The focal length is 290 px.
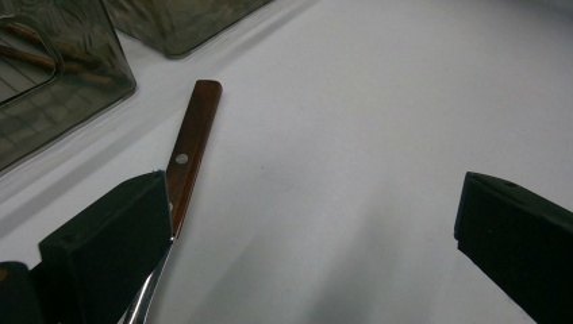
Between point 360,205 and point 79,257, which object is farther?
point 360,205

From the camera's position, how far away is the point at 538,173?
0.170 metres

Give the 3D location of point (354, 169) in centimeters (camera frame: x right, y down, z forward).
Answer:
(3.8, 0.4, 16.2)

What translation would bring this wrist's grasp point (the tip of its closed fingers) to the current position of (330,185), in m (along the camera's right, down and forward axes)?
(0.014, 0.005, 0.042)

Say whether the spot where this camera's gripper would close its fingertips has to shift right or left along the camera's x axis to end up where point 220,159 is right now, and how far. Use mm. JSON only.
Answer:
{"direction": "left", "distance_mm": 45}

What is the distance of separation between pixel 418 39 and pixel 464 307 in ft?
0.671

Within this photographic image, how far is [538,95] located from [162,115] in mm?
260

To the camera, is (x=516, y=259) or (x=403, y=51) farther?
(x=403, y=51)

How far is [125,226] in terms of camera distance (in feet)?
0.218

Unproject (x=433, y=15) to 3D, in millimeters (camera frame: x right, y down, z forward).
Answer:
(135, -135, 268)

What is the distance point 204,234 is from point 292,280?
45 millimetres

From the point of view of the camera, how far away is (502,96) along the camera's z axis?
8.18 inches

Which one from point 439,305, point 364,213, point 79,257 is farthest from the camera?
point 364,213

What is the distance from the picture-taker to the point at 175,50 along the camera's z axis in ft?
0.654

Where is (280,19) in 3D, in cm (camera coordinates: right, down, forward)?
(-0.5, -11.9, 24.4)

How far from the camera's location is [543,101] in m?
0.207

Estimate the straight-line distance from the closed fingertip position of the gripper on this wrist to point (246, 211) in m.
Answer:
0.044

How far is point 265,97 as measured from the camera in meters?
0.189

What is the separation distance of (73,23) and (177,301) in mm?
134

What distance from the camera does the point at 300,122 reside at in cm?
17.9

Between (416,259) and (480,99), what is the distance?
13.6cm

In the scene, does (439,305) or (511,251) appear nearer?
(511,251)

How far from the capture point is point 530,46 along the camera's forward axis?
248mm

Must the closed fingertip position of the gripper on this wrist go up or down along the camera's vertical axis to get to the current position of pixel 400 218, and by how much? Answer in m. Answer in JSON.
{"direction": "down", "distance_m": 0.021}

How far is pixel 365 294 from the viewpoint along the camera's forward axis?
0.125m

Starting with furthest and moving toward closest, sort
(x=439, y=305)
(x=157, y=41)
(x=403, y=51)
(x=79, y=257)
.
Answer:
(x=403, y=51) → (x=157, y=41) → (x=439, y=305) → (x=79, y=257)

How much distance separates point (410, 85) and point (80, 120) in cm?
21.0
